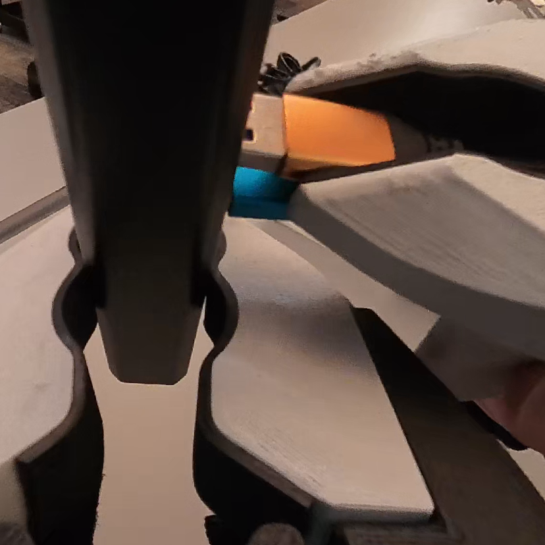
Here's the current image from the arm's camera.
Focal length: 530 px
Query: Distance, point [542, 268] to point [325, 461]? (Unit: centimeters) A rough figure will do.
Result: Approx. 4 cm
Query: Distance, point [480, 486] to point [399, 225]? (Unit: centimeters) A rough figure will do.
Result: Approx. 3 cm
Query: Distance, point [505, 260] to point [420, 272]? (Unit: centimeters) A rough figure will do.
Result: Approx. 1 cm
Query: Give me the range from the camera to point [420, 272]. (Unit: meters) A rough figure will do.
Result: Approx. 0.08 m
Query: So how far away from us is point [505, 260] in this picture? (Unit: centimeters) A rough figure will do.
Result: Approx. 8 cm
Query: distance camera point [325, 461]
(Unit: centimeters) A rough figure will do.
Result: Approx. 7 cm
